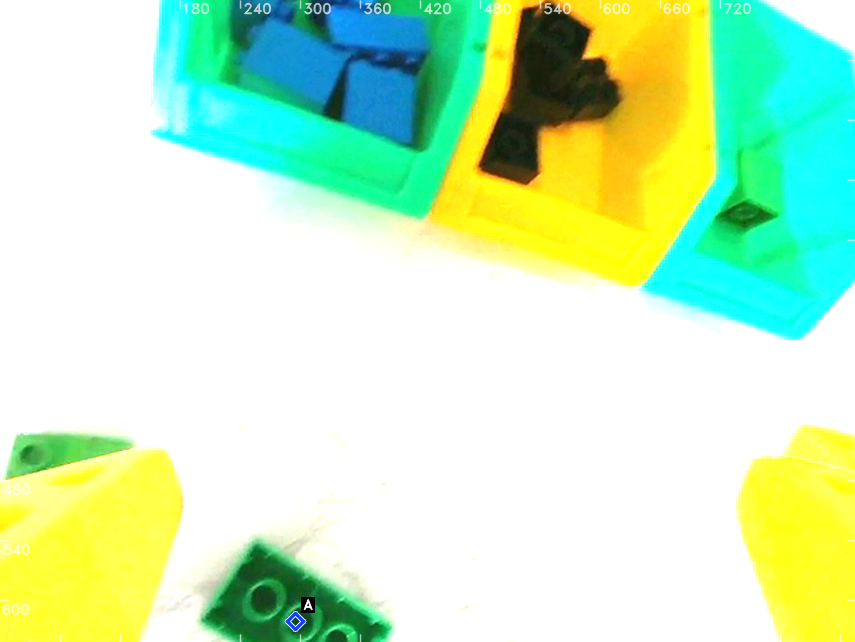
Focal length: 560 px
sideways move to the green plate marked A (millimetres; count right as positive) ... -59
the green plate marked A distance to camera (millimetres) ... 202
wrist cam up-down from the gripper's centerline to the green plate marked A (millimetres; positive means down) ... 126
